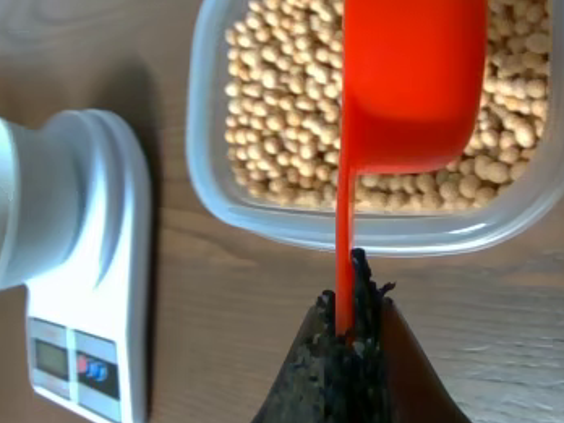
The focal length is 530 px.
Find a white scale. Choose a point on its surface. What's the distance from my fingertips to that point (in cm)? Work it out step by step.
Where the fingertips would meet: at (338, 352), depth ≈ 9.5 cm
White scale: at (88, 297), depth ≈ 36.6 cm
Forward = object depth − fingertip depth = 36.6 − 9.5 = 27.1 cm
Right of the fingertips ≈ -17.6 cm
Down from the fingertips ≈ 6.2 cm
Total distance = √(forward² + right² + down²) = √(27.1² + (-17.6)² + 6.2²) = 32.9 cm
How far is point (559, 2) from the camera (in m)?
0.134
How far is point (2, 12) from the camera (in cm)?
61.6
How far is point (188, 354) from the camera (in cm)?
32.7
